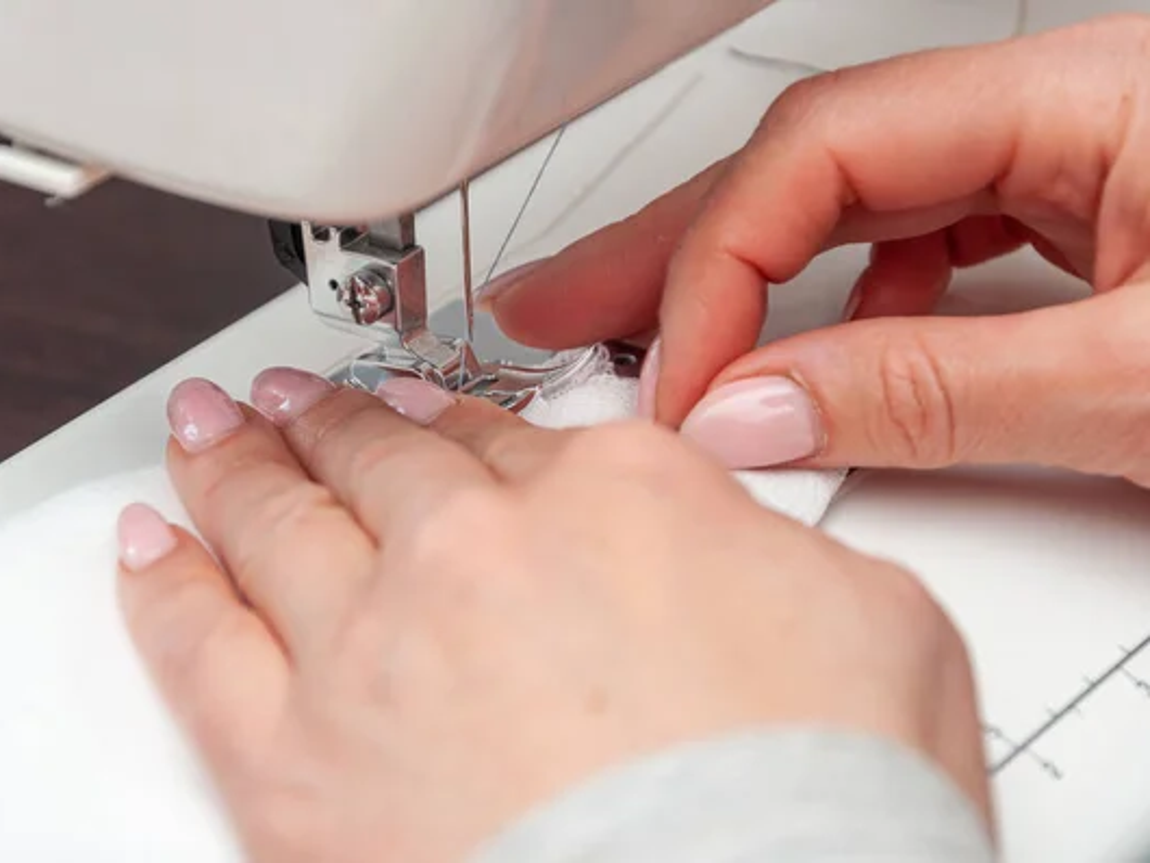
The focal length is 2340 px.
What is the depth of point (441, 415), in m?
0.30
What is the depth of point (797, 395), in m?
0.29
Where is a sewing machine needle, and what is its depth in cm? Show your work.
Position in the image: (467, 263)
Edges: (465, 181), (469, 343)
Span in the image = √((469 − 465)² + (343 − 181)²) = 162 px
Physical span ≈ 2.2 cm
Depth = focal length × physical span / span in the image = 2340 × 2.2 / 162 = 31.8 cm
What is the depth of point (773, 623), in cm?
24.6
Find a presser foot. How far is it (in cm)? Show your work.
Position in the image: (493, 374)
Edges: (333, 376), (639, 369)
Span in the image = √((639 − 333)² + (376 − 369)²) = 306 px
Physical span ≈ 4.3 cm
Depth = focal length × physical span / span in the image = 2340 × 4.3 / 306 = 32.9 cm
